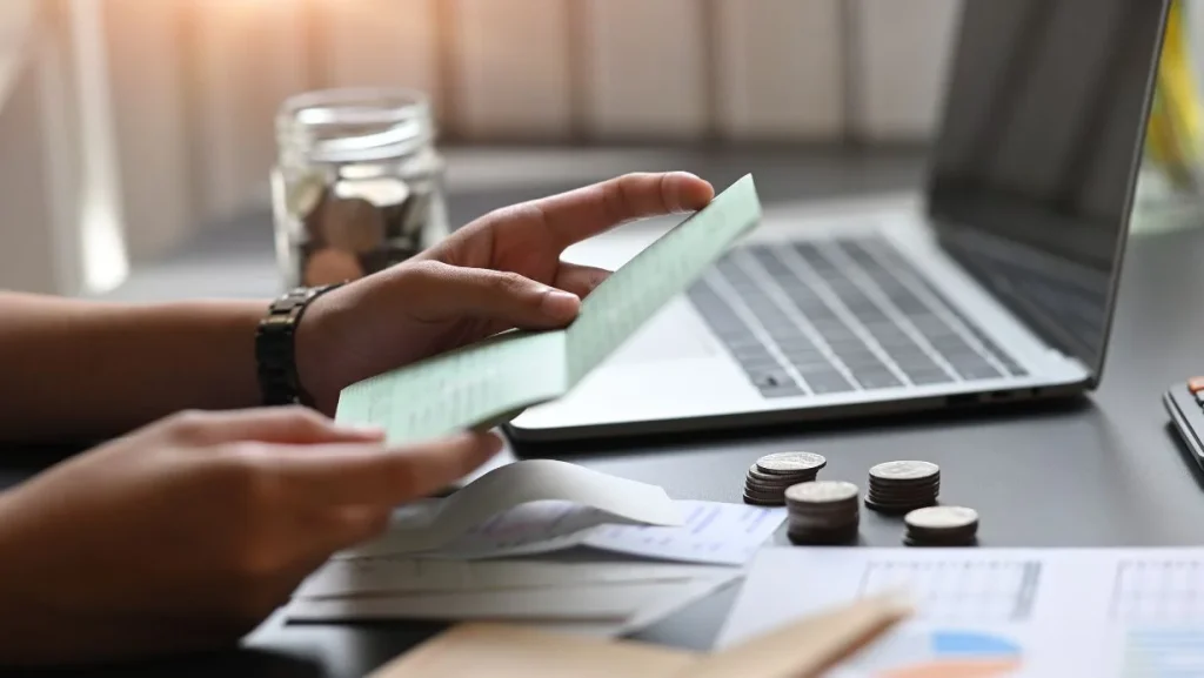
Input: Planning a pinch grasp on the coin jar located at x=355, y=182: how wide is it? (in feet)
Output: 0.3
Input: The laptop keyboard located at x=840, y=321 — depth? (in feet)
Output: 4.0
